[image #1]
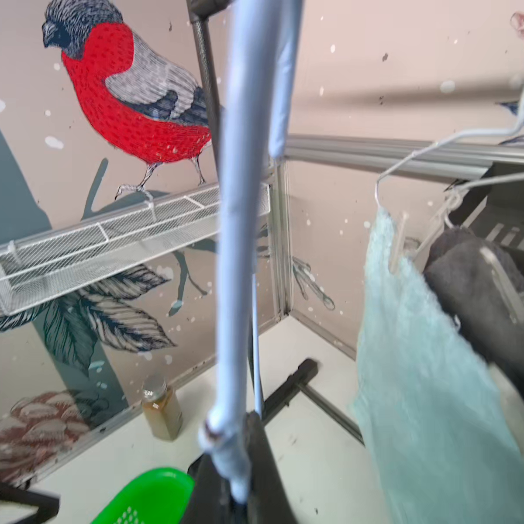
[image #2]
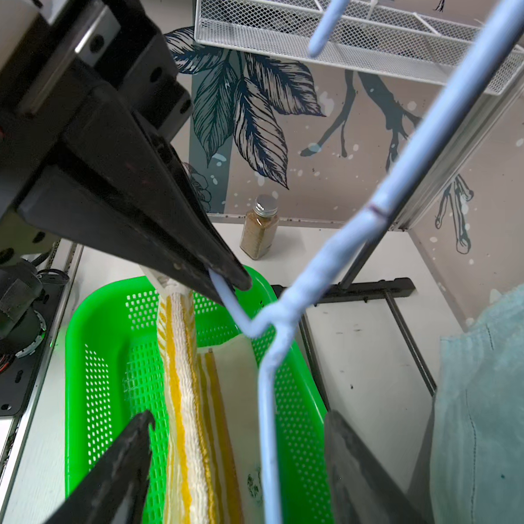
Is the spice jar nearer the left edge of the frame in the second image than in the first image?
No.

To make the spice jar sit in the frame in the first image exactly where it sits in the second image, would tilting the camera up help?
No.

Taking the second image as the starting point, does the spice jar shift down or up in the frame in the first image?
Down.

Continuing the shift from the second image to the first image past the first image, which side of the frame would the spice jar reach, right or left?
Left.

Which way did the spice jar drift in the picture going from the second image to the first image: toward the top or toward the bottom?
Toward the bottom.

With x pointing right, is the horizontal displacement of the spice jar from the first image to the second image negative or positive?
Positive.

